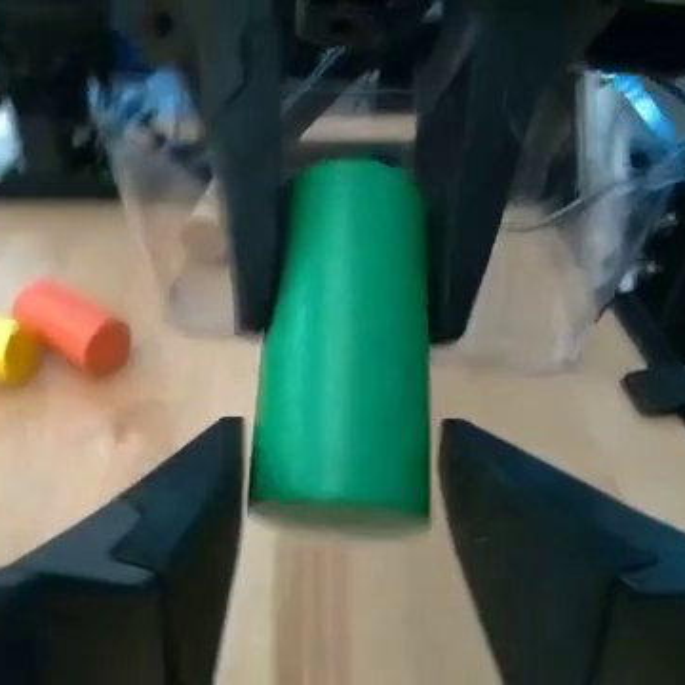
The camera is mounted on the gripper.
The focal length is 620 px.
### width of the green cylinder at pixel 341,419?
2.6 cm.

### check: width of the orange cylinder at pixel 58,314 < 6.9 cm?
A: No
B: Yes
B

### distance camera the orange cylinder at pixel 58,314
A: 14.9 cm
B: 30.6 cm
B

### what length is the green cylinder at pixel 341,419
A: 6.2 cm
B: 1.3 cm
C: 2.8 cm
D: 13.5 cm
A

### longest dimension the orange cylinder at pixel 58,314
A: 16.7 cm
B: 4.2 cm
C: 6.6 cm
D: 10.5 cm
C

